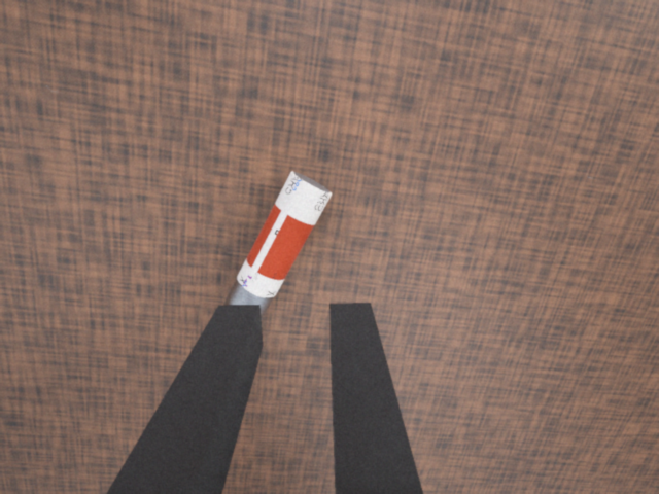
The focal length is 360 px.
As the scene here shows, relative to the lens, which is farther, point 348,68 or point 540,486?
point 540,486

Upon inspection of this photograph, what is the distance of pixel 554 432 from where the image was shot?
0.211 metres

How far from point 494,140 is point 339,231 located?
7.7 cm

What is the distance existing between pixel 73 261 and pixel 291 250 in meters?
0.097

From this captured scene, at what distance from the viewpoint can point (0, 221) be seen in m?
0.148

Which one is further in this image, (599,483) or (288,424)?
(599,483)

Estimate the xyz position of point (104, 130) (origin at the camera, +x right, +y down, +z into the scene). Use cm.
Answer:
(-8.8, -4.5, 14.0)

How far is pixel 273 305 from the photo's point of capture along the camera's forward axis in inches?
6.68

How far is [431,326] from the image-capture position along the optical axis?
18.0 centimetres

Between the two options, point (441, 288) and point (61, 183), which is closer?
point (61, 183)

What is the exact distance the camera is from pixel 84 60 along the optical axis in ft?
0.431

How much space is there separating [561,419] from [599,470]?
5.6 cm

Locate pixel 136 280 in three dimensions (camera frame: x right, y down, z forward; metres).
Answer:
(-0.086, 0.015, 0.160)

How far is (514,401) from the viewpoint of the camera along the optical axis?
201 millimetres

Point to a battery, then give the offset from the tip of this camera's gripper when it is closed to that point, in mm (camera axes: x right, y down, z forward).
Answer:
(279, 242), offset (-8, -28, 21)

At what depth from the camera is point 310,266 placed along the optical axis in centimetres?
16.5

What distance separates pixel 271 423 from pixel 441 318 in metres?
0.106

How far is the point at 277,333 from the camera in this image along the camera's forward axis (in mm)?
175
